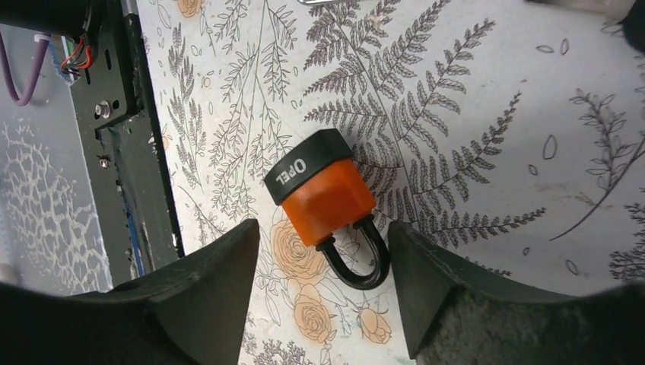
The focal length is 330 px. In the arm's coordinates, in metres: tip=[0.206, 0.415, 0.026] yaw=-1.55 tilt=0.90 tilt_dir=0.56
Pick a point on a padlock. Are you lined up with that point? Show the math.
Padlock: at (314, 182)
Where the gripper would land if lowered vertically: (323, 226)
Error right in the picture: about -0.004 m
Error up in the picture: about 0.020 m
Picture right, in the arm's axes = (cos(yaw), sin(yaw)) = (cos(-1.55), sin(-1.55)) = (0.021, -1.000)
Picture up, in the arm's axes = (-sin(yaw), cos(yaw)) = (1.000, 0.021)
Move = error right * picture right + error up * picture up = -0.004 * (0.021, -1.000) + 0.020 * (1.000, 0.021) = (0.020, 0.004) m
New position = tip + move = (0.206, 0.415) + (0.020, 0.004) = (0.226, 0.419) m
Length of the move = sqrt(0.020^2 + 0.004^2) = 0.02040 m
Lined up (within 0.02 m)? 0.02040 >= 0.02, so no
